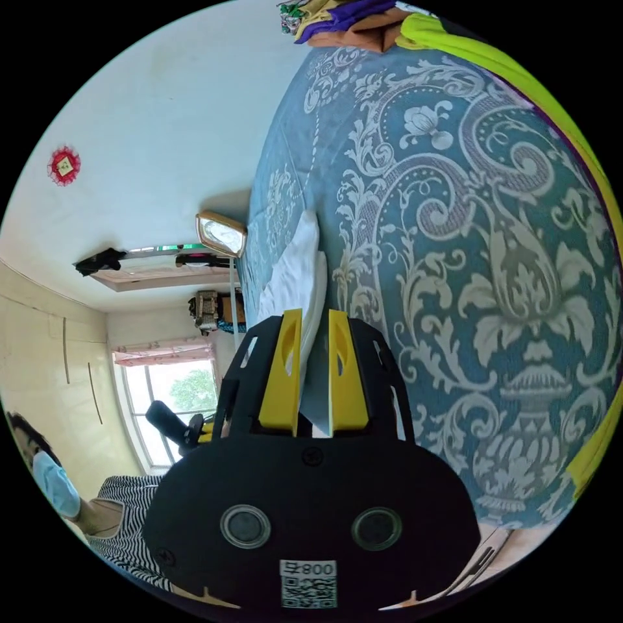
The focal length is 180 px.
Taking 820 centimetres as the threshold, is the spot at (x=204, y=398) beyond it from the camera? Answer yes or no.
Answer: no
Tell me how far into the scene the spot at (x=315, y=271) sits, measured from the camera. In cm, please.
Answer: around 29.0 centimetres
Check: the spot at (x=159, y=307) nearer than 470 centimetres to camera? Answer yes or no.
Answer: yes
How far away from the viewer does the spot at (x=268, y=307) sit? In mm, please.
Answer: around 676 millimetres
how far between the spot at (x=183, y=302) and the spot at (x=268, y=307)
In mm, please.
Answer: around 3416 millimetres
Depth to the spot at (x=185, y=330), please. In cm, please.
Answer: around 324.6 centimetres
